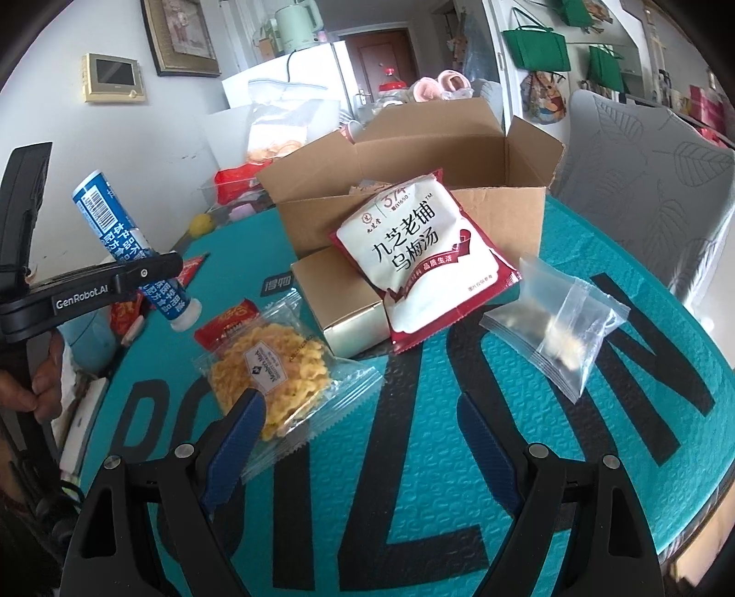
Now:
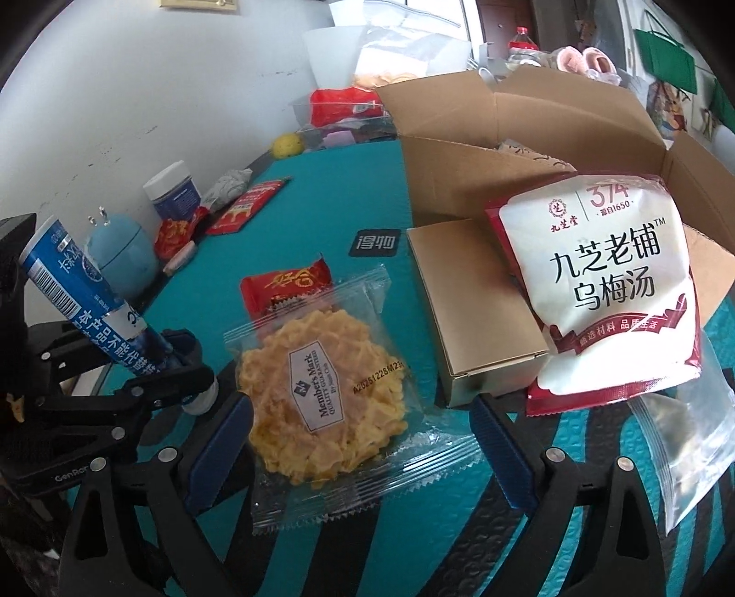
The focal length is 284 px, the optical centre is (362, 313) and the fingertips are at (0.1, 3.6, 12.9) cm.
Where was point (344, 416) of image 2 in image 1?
[287, 377]
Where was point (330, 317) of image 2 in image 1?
[266, 329]
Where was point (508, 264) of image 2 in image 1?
[352, 263]
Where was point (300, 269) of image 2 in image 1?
[235, 306]
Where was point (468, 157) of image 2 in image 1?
[314, 207]
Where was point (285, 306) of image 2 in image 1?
[234, 331]
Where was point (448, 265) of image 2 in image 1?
[317, 277]
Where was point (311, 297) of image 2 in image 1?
[248, 321]
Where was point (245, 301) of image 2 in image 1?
[199, 342]
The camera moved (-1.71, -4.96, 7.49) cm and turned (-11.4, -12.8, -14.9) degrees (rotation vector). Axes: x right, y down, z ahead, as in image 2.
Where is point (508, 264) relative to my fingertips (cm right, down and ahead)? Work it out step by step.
In image 1: (352, 263)
Lens distortion: too large to triangulate
Estimated depth ≈ 13.1 cm
Right of the camera ≈ 7.6 cm
Down from the camera ≈ -2.5 cm
Offset = (right, down, depth) − fingertips = (7.6, -2.5, 13.1) − (0.1, 3.6, 12.9) = (7.5, -6.1, 0.2) cm
Is that point where the fingertips would close? no
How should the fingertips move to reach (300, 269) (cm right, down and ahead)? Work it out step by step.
In image 1: (235, 306)
Lens distortion: too large to triangulate
Estimated depth ≈ 17.4 cm
Right of the camera = (x − centre x) × depth / focal length = (300 − 362) × 17.4 / 284 = -3.8 cm
Down from the camera = (y − centre y) × depth / focal length = (269 − 313) × 17.4 / 284 = -2.7 cm
Offset = (right, down, depth) − fingertips = (-3.8, -2.7, 17.4) − (0.1, 3.6, 12.9) = (-3.9, -6.3, 4.5) cm
Is that point where the fingertips would close? no
